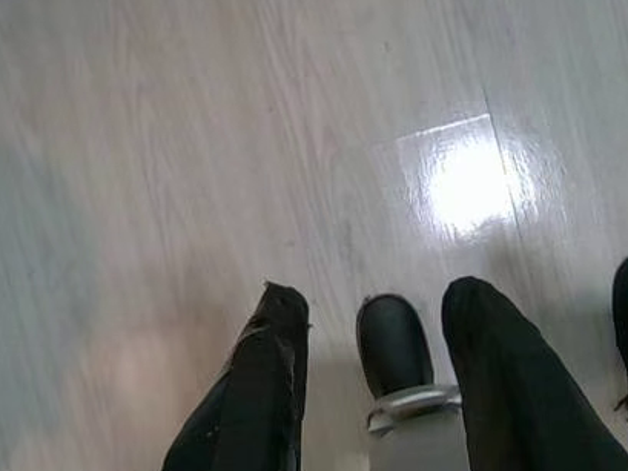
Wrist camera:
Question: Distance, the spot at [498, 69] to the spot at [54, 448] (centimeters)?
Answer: The spot at [498, 69] and the spot at [54, 448] sit about 62.8 cm from each other.

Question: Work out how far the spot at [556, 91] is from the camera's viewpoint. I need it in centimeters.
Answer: The camera is separated from the spot at [556, 91] by 63.3 cm.

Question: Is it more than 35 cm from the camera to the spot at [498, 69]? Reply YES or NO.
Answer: YES.

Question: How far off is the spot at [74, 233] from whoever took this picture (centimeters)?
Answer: Measured from the camera, the spot at [74, 233] is 68.0 cm away.

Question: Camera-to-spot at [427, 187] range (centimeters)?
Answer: The distance from the camera to the spot at [427, 187] comes out to 64.8 cm.

